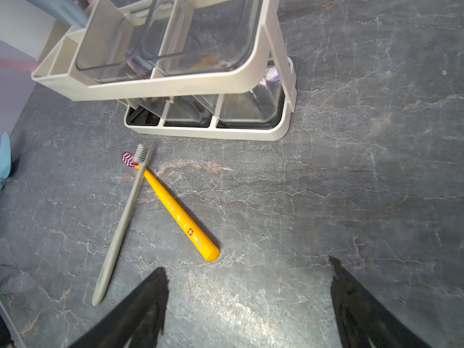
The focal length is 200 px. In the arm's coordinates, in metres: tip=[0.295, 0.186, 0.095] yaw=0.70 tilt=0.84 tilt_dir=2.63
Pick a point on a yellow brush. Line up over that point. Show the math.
Yellow brush: at (200, 241)
Going straight down, the gripper lands at: (284, 261)
Gap right in the picture: about -0.079 m
Gap up in the picture: about 0.015 m
Picture right, in the arm's axes = (cos(yaw), sin(yaw)) = (cos(0.70), sin(0.70)) = (0.765, 0.644)
Picture up, in the arm's axes = (-sin(yaw), cos(yaw)) = (-0.644, 0.765)
Move = gap right * picture right + gap up * picture up = -0.079 * (0.765, 0.644) + 0.015 * (-0.644, 0.765) = (-0.070, -0.039) m
Goal = tip + move = (0.295, 0.186) + (-0.070, -0.039) = (0.225, 0.147) m
Length of the move = sqrt((-0.070)^2 + (-0.039)^2) = 0.080 m
Lined up already (within 0.02 m)? 0.080 >= 0.02, so no
